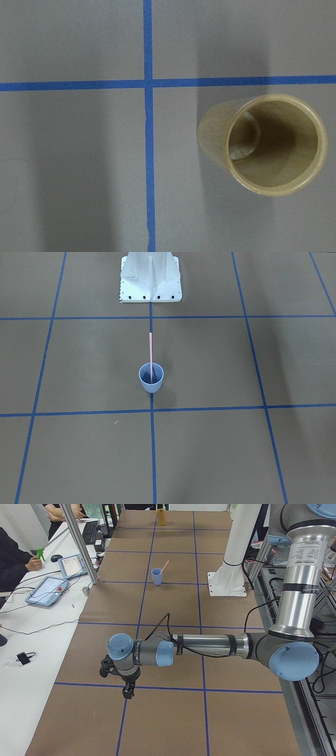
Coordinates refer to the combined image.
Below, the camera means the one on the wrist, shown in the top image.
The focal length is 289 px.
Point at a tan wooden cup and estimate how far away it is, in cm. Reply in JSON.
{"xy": [272, 144], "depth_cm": 31.6}
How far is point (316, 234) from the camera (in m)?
0.359
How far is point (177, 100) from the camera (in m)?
0.351
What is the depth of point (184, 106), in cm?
35.1
